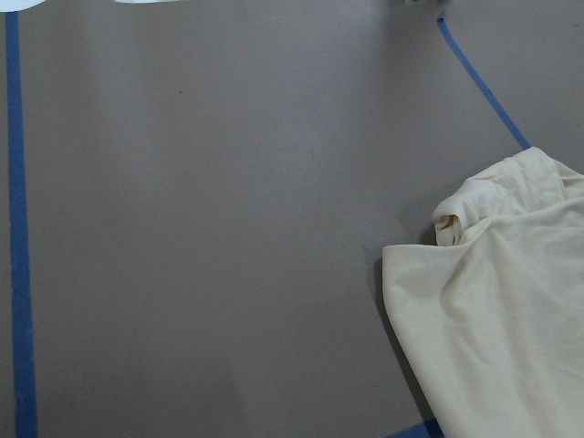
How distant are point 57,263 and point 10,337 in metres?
0.047

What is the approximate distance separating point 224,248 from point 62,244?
99 millimetres

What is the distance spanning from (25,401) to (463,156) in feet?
1.133

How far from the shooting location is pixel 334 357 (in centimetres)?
25.3

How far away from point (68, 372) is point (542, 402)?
10.59 inches

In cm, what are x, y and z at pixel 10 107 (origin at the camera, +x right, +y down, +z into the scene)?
(-20.6, -8.3, 30.8)

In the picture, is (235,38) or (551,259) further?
(235,38)

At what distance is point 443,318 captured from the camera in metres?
0.276

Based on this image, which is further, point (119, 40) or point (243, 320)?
point (119, 40)

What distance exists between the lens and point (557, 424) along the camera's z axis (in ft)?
0.795

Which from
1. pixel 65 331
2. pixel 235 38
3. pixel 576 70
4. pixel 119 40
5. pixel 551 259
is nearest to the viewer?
pixel 65 331

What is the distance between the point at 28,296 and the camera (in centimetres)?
24.4

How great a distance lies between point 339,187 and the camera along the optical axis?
12.54 inches

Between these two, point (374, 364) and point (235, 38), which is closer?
point (374, 364)

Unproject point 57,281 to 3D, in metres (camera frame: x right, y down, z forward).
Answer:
(-0.139, 0.036, 0.251)

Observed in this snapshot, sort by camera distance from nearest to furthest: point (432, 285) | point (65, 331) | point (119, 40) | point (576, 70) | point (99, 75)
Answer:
point (65, 331) → point (432, 285) → point (99, 75) → point (119, 40) → point (576, 70)

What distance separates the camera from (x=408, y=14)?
1.465ft

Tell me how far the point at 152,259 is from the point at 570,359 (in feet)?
0.898

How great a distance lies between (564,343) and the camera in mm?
279

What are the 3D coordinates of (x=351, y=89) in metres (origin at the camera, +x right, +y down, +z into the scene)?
(0.052, -0.116, 0.374)

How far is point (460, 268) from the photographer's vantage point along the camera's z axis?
297 mm

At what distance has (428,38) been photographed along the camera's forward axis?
43.0 centimetres

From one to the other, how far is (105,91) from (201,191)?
0.389 ft
